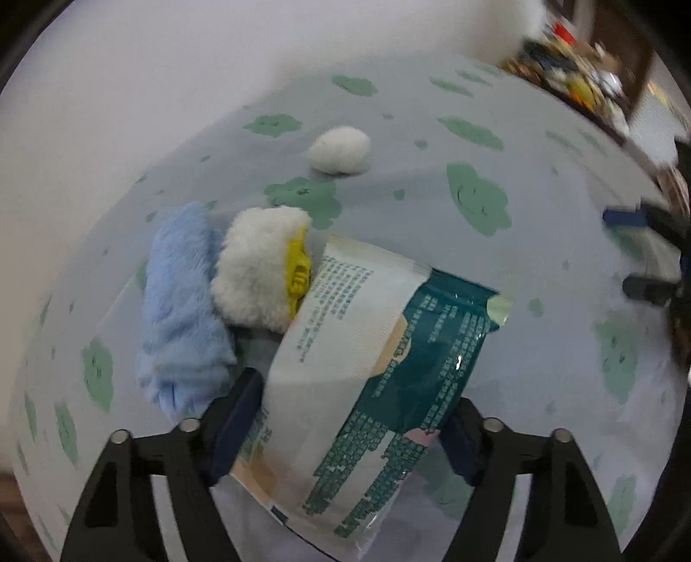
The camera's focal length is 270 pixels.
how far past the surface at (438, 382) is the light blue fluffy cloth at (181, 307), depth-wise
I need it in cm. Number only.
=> 2.4
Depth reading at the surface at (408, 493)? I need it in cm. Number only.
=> 9.6
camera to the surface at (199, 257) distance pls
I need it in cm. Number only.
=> 12.1
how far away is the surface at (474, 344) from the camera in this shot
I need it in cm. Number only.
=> 8.3
